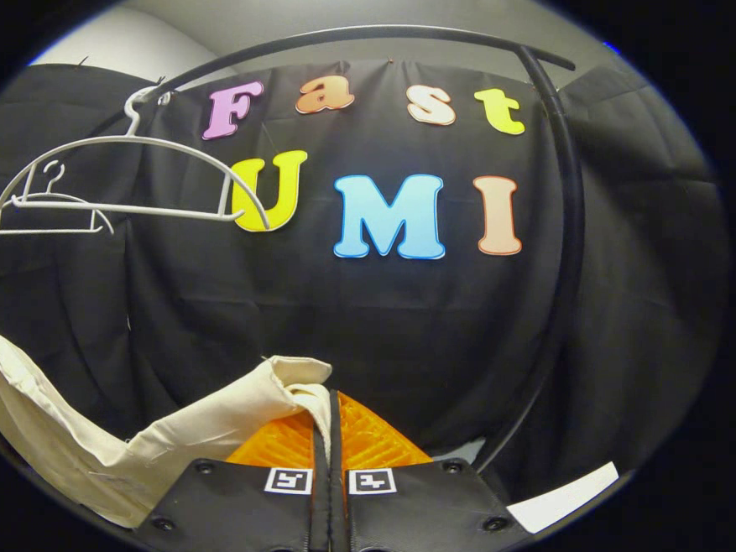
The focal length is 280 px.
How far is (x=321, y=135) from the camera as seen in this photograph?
809 mm

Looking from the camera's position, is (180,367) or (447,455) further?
(447,455)

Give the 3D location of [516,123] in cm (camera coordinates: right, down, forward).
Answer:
(61.5, -66.7, 76.5)

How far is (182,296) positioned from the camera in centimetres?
80.1

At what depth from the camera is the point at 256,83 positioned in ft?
2.575

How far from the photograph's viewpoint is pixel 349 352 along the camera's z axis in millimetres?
845

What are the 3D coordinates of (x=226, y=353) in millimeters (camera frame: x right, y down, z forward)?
(-495, 317, 816)

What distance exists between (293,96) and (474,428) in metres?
1.768

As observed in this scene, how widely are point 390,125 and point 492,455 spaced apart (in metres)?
1.648

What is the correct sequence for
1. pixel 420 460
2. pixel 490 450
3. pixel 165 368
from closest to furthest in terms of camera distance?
pixel 420 460 → pixel 165 368 → pixel 490 450

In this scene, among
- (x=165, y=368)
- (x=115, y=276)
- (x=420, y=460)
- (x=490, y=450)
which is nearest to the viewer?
(x=420, y=460)

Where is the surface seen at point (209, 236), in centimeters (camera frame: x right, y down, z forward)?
(-53.2, -15.5, 78.4)

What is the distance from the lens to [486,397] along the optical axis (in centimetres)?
91.6

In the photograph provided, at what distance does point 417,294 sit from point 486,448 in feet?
3.438

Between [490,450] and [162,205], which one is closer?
[162,205]

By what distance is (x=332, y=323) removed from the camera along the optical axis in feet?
2.748

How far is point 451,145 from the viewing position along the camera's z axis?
2.596ft

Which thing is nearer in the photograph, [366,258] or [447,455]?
[366,258]

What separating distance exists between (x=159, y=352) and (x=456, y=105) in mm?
1626

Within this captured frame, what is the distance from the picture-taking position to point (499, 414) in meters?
0.956

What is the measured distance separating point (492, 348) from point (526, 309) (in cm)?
20.1

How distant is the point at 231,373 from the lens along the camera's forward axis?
32.35 inches

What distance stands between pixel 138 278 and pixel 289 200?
0.728 metres
